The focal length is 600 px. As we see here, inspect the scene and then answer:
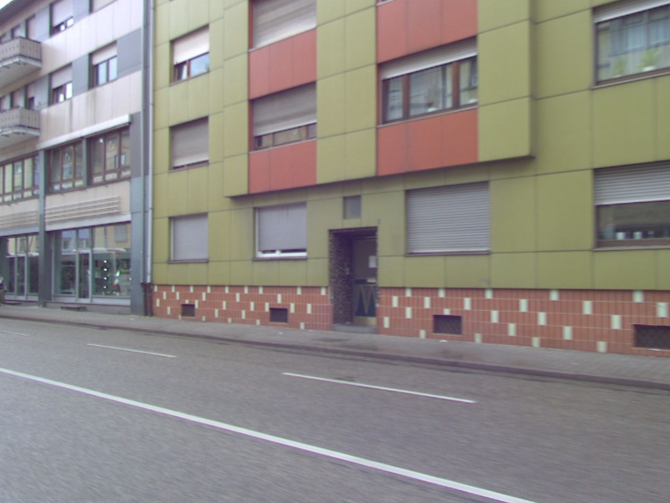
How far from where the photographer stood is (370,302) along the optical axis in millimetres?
15890

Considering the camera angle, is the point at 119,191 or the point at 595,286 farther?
the point at 119,191

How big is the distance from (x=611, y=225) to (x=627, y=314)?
1754mm

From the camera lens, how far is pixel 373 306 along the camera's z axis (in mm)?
15820

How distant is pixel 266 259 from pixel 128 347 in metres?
5.61

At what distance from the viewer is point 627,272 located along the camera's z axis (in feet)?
36.9

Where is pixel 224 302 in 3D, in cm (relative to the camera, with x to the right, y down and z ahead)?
(-344, 152, 1833)

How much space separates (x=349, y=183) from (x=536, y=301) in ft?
17.9

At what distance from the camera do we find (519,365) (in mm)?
10022

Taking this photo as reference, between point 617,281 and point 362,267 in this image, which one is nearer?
point 617,281

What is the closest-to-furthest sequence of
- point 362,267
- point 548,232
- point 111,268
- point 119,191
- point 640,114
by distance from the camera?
point 640,114, point 548,232, point 362,267, point 119,191, point 111,268

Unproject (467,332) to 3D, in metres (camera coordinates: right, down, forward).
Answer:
(2.90, 1.73, 13.26)

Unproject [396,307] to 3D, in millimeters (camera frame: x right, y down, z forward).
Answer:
(1476, 1302, 14417)

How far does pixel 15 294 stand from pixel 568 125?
85.9 ft

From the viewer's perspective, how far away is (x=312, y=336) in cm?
1472

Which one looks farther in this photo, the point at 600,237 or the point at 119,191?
the point at 119,191

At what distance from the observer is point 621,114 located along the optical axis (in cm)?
1145

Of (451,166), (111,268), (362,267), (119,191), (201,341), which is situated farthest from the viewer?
(111,268)

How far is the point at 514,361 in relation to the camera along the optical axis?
34.0 ft

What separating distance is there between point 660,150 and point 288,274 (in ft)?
30.6

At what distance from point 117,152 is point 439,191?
18.0 meters

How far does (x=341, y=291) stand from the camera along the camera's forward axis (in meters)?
15.9

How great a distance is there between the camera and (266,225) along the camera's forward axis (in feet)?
57.1
